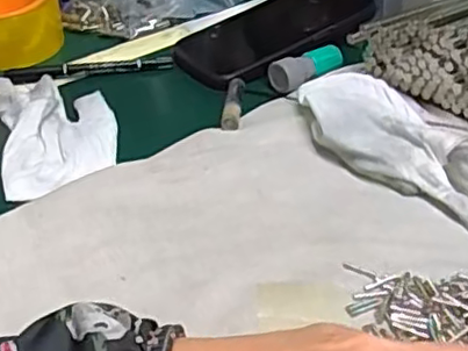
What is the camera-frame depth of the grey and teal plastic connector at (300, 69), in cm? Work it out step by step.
Edge pixels: (269, 84), (340, 48)
Actual size parallel to the image plane ≈ 6.2 cm
Size in the image = √((340 - 269)² + (84 - 48)²) = 80 px
Focal length ≈ 680 px
Distance = focal length × actual size / size in the image = 680 × 6.2 / 80 = 52.7 cm
